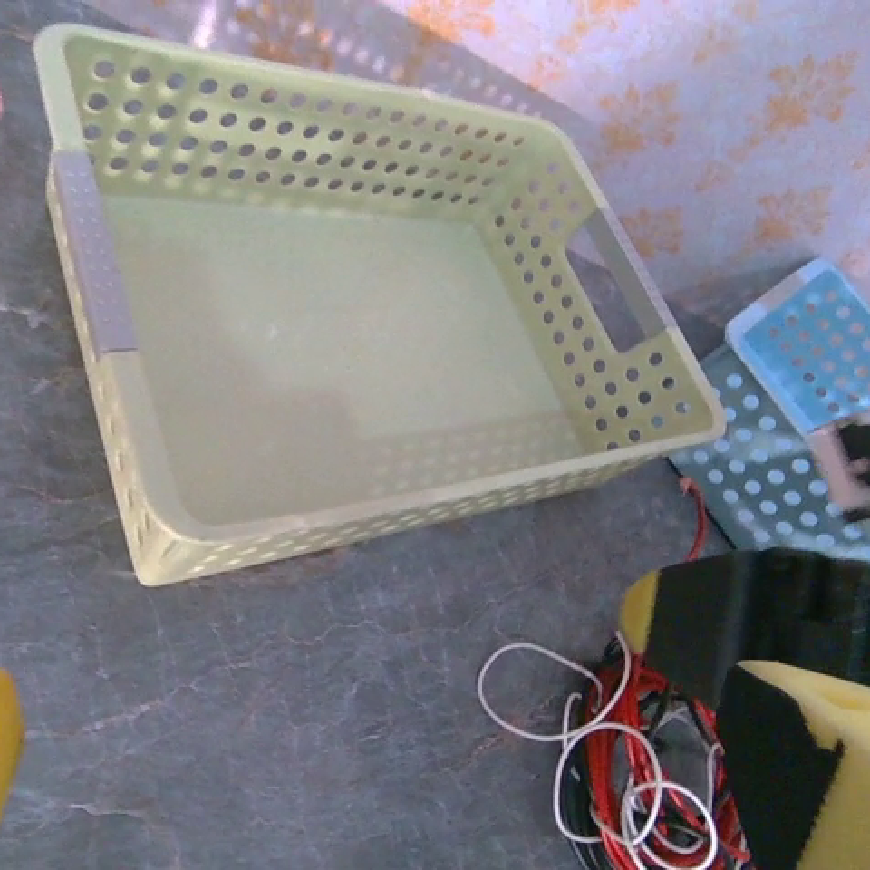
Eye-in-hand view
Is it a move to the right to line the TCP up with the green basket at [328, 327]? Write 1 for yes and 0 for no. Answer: 0
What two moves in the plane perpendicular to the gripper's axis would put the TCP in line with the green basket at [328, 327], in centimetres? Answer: 1.9 cm left and 3.7 cm down
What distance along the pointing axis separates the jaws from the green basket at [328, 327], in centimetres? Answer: ~28.5 cm
